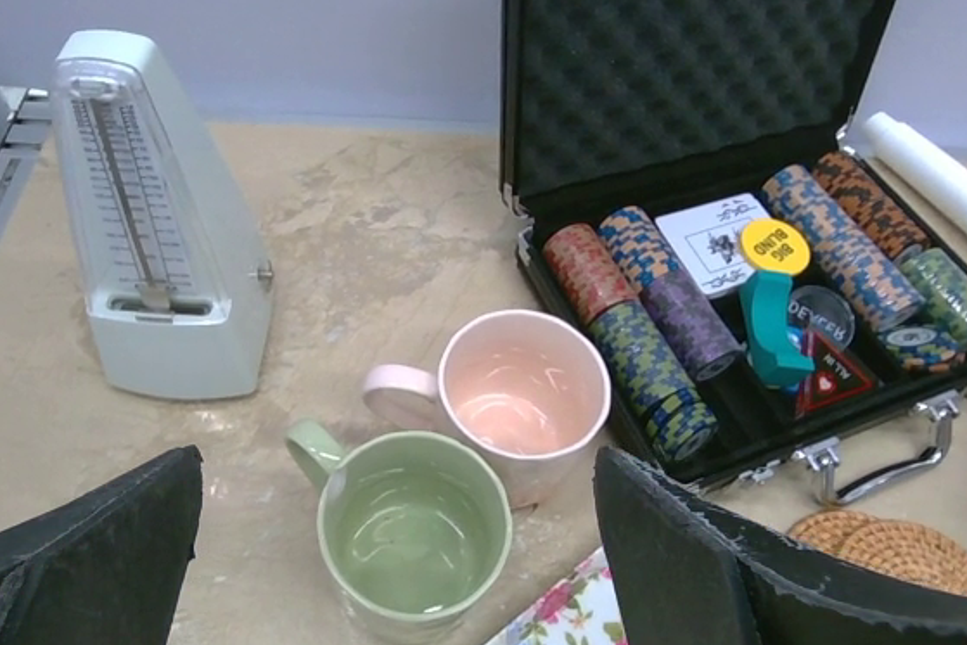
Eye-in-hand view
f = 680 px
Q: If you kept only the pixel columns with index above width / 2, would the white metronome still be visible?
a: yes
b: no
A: b
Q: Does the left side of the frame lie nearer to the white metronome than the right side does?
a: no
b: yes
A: b
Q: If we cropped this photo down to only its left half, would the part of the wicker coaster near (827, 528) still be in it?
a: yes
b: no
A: b
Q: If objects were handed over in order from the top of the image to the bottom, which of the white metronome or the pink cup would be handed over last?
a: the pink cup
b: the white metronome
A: a
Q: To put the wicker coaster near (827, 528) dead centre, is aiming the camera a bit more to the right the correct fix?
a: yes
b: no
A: a
